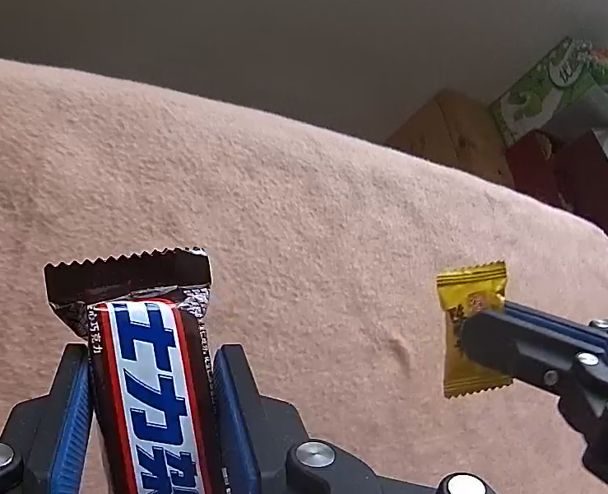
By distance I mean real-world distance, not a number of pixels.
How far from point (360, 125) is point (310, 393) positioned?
34.89 inches

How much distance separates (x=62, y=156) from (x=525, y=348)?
20.1cm

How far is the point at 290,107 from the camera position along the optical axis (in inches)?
38.08

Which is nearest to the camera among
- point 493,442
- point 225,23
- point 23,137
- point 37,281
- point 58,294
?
point 58,294

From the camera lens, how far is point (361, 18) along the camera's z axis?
777 millimetres

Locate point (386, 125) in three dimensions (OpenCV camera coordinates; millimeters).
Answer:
(185, -253, 1062)

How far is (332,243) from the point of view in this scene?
0.905 ft

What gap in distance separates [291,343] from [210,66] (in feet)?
2.329

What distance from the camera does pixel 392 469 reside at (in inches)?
9.57

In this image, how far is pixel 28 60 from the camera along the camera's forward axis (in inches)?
28.59

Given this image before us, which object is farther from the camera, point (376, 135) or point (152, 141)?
point (376, 135)

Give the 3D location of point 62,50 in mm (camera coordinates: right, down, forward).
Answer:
(-386, -332, 730)

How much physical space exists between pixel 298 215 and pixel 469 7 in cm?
70.2

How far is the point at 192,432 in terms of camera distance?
0.094 m

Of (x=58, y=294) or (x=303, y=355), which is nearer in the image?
(x=58, y=294)

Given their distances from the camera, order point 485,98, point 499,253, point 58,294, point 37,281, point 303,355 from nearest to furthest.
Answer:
1. point 58,294
2. point 37,281
3. point 303,355
4. point 499,253
5. point 485,98

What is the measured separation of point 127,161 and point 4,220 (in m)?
0.066

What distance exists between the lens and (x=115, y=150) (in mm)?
226

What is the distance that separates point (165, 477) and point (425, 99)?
100.8 centimetres

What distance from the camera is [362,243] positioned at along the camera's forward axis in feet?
0.946

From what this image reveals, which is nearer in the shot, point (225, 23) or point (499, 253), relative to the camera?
point (499, 253)

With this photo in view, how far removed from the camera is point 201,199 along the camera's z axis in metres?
0.241

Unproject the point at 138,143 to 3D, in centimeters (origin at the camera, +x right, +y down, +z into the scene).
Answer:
(-7.9, -5.1, 23.5)
